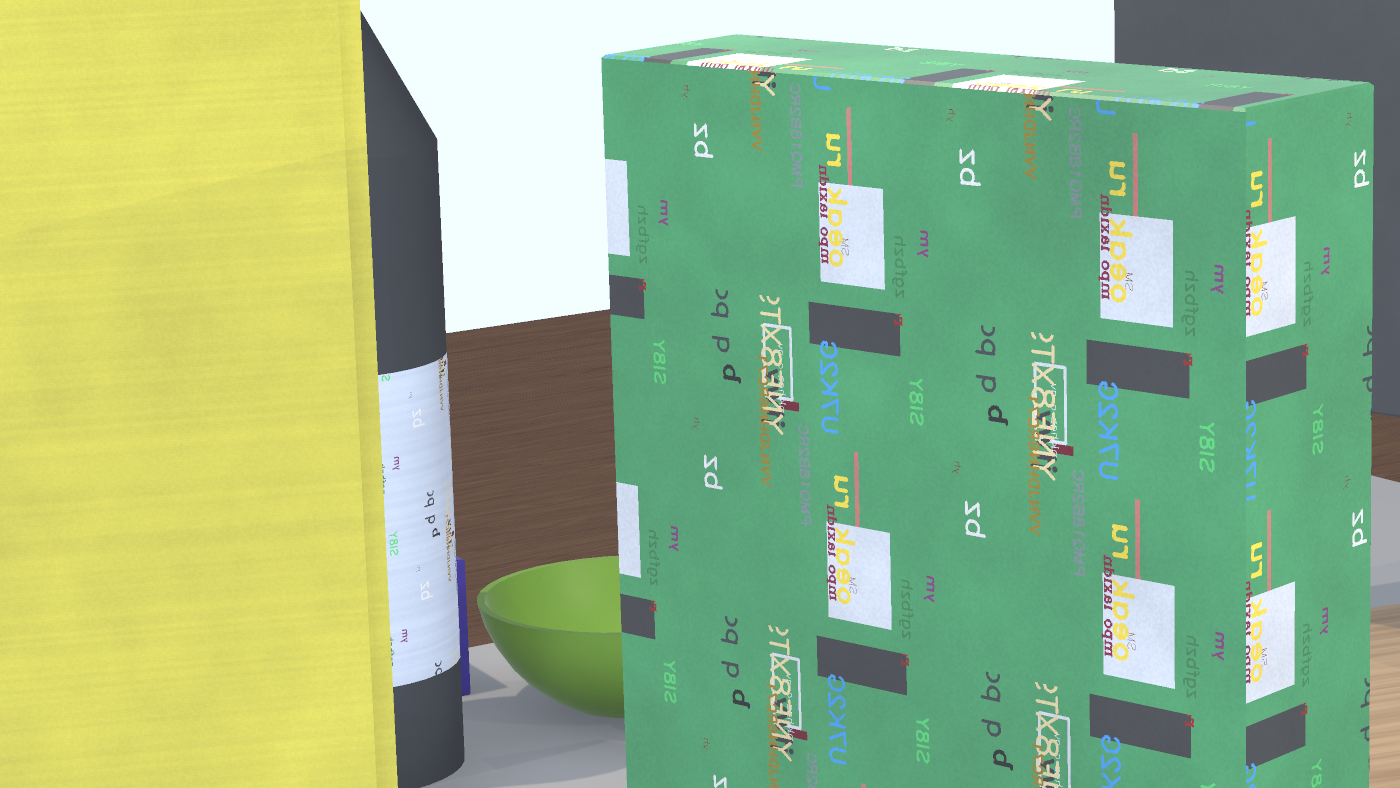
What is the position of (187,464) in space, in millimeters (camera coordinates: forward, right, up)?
(1017, -136, -19)

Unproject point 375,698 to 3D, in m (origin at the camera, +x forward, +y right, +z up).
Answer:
(1.043, -0.088, -0.083)

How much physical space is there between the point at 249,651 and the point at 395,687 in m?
0.356

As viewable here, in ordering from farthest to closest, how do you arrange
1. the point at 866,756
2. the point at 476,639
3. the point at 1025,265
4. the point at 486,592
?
the point at 476,639
the point at 486,592
the point at 866,756
the point at 1025,265

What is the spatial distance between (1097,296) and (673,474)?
14.5 cm

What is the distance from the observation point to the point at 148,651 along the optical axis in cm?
102.5

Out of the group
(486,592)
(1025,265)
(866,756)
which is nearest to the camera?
(1025,265)

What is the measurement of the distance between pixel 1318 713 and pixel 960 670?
0.086 metres

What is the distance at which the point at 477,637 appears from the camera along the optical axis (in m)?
4.440

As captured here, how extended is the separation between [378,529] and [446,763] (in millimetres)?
386

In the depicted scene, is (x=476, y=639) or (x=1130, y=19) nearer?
(x=1130, y=19)

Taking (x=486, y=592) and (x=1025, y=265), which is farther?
(x=486, y=592)

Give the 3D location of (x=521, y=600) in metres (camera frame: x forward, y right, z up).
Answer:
(1.516, -0.071, -0.082)

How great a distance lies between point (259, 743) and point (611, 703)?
424 mm

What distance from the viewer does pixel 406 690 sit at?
4.548 feet

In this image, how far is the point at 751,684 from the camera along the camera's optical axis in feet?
3.118

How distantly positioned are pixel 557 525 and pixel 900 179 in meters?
4.082

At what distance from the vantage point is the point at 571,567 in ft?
5.032

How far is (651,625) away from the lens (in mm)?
971

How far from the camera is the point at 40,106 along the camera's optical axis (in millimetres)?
990

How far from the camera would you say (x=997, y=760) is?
90.0 cm

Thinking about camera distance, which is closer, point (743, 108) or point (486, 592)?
point (743, 108)

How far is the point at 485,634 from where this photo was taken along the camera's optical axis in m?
4.452
